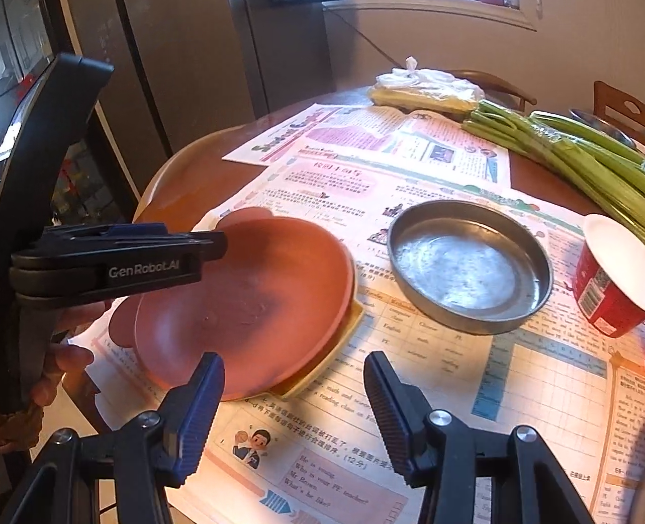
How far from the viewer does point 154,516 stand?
0.125ft

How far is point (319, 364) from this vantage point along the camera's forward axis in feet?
0.522

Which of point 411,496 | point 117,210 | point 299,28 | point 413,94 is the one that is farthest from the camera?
point 117,210

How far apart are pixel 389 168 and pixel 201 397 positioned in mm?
324

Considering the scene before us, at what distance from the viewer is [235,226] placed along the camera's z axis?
23.1 cm

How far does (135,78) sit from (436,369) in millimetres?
1320

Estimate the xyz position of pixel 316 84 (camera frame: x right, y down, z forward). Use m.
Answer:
(-0.009, -0.747, 1.143)

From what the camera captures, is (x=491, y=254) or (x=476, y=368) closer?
(x=476, y=368)

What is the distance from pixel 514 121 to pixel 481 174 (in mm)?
145

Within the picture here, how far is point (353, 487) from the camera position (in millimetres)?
128

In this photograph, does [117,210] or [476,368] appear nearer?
[476,368]

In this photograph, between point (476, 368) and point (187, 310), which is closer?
point (476, 368)

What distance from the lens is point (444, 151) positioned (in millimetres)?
382

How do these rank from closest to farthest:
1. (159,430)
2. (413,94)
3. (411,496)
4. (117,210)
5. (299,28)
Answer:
(159,430) → (411,496) → (413,94) → (299,28) → (117,210)

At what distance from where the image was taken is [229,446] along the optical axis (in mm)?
147

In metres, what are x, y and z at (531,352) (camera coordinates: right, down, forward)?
(0.144, 0.058, 0.168)

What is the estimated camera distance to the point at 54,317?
0.085m

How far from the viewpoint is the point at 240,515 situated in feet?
0.385

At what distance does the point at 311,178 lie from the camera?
34.1 cm

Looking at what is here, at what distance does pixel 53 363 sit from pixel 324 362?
0.145m

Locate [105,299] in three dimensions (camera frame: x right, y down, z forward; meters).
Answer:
(-0.082, 0.013, 0.095)

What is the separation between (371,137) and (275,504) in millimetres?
428

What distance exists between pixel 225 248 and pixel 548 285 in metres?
0.234
